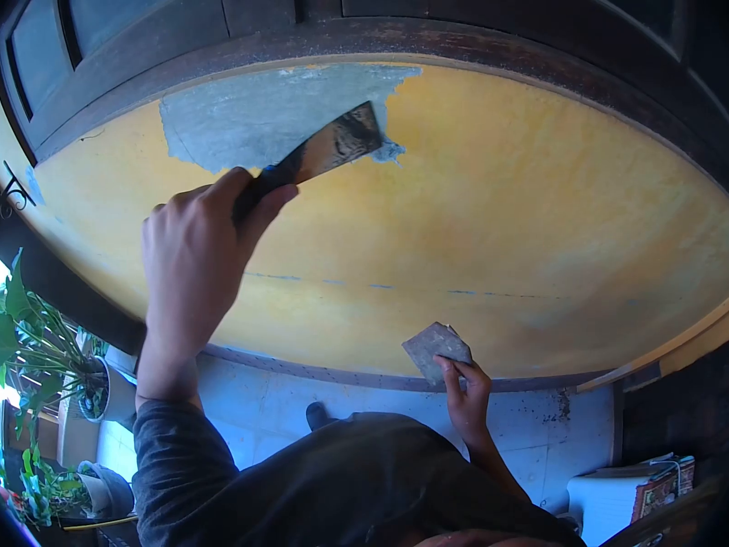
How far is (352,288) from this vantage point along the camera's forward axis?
487 mm

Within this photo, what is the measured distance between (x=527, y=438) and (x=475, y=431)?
4.262ft

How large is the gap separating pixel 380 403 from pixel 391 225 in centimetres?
133.7

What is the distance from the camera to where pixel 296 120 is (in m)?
0.220

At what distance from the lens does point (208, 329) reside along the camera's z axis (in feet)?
0.638

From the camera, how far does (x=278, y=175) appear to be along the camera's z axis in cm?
20.6

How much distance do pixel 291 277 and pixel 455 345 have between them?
297 mm

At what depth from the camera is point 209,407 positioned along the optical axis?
4.723 ft

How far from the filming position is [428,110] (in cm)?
19.5

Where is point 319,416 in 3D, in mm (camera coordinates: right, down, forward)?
(-263, 843, 1485)

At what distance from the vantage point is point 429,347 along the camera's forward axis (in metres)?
0.426

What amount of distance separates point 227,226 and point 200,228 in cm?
2.1

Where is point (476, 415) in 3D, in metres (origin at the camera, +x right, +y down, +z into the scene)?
(0.169, 0.215, 0.360)

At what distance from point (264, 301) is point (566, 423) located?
1.719 metres

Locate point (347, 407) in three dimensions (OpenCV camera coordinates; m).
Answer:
(-0.091, 0.730, 1.406)

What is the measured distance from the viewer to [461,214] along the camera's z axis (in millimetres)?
300

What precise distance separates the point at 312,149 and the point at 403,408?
1.462m

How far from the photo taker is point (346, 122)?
0.665 feet
